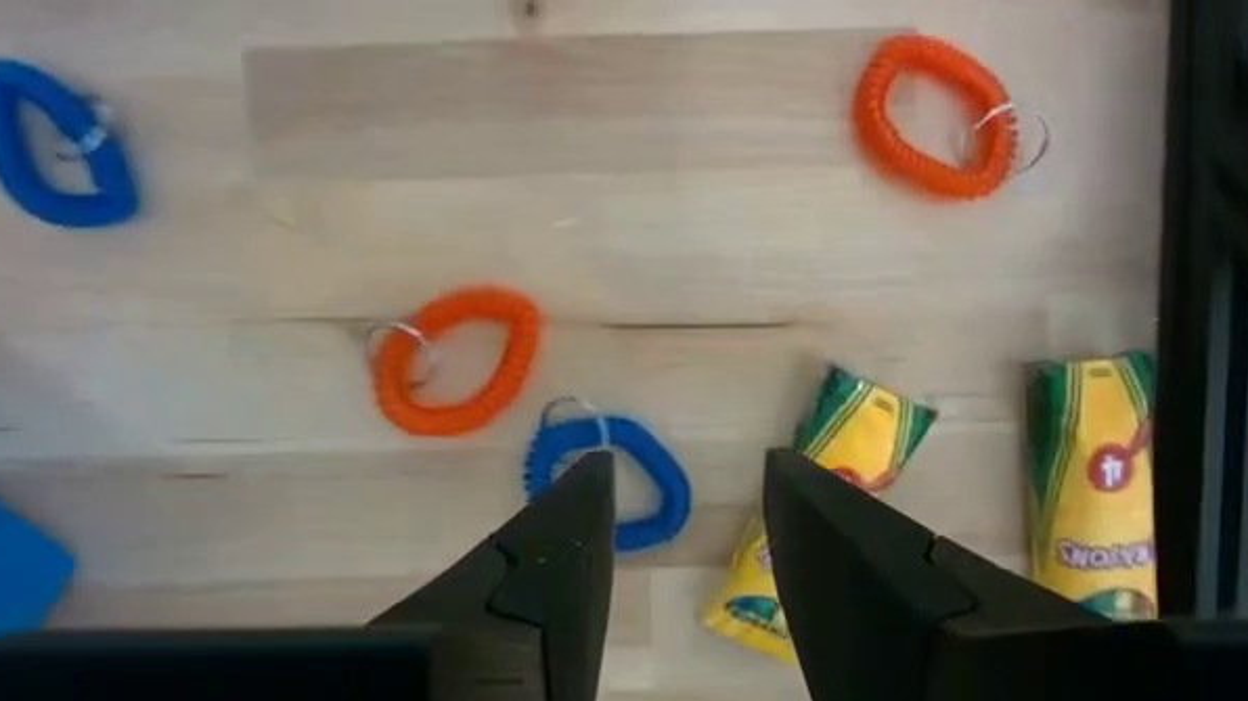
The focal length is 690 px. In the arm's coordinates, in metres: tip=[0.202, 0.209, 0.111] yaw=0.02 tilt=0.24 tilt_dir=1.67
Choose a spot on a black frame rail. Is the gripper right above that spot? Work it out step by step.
Black frame rail: at (1236, 252)
Where the gripper would land: (677, 384)
Error right in the picture ~ 0.168 m
Error up in the picture ~ 0.043 m
Picture right, in the arm's axes = (cos(yaw), sin(yaw)) = (cos(0.02), sin(0.02)) = (1.000, 0.020)
Picture up, in the arm's axes = (-sin(yaw), cos(yaw)) = (-0.020, 1.000)
Move = error right * picture right + error up * picture up = 0.168 * (1.000, 0.020) + 0.043 * (-0.020, 1.000) = (0.167, 0.046) m
Target = tip + move = (0.202, 0.209) + (0.167, 0.046) = (0.369, 0.255) m
Distance to move = sqrt(0.167**2 + 0.046**2) = 0.173 m
Lined up (within 0.02 m)? 0.173 >= 0.02, so no
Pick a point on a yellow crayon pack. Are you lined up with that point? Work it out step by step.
Yellow crayon pack: at (1087, 396)
Where the gripper would land: (677, 384)
Error right in the picture ~ 0.128 m
Error up in the picture ~ -0.002 m
Picture right, in the arm's axes = (cos(yaw), sin(yaw)) = (cos(0.02), sin(0.02)) = (1.000, 0.020)
Picture up, in the arm's axes = (-sin(yaw), cos(yaw)) = (-0.020, 1.000)
Move = error right * picture right + error up * picture up = 0.128 * (1.000, 0.020) + (-0.002) * (-0.020, 1.000) = (0.128, 0.001) m
Target = tip + move = (0.202, 0.209) + (0.128, 0.001) = (0.330, 0.210) m
Distance to move = sqrt(0.128**2 + 0.001**2) = 0.128 m
Lined up (within 0.02 m)? 0.128 >= 0.02, so no
